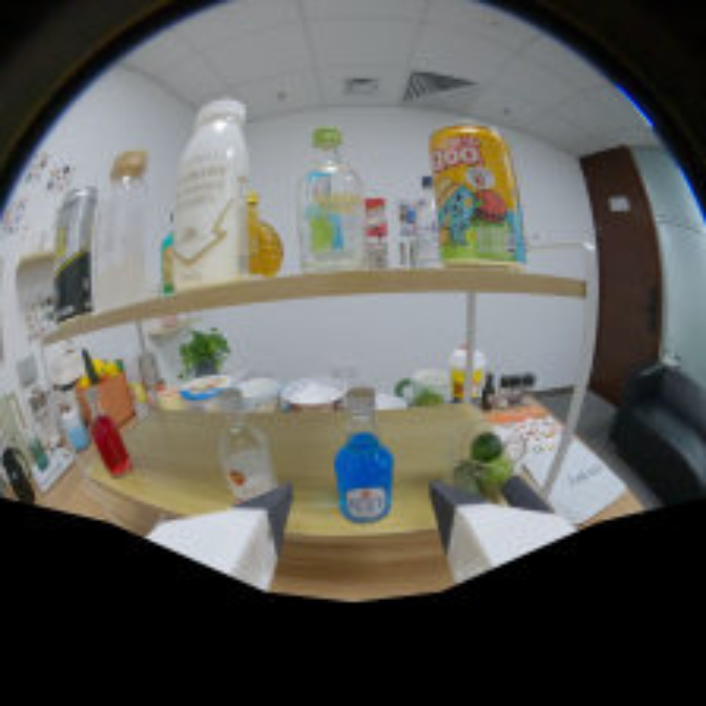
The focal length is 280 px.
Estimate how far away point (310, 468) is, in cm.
24.3
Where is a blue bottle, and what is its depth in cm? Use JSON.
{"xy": [364, 468], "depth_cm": 16.3}
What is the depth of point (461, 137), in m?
0.107
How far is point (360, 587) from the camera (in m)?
0.234
